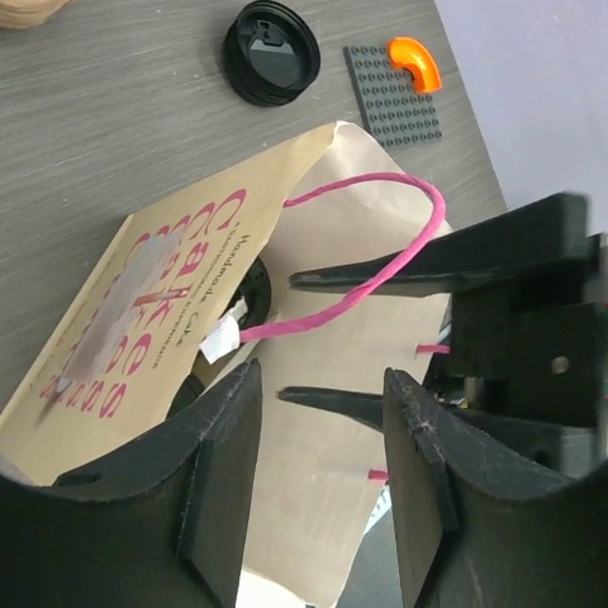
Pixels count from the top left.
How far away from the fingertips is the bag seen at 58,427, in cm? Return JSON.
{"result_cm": 21.0}
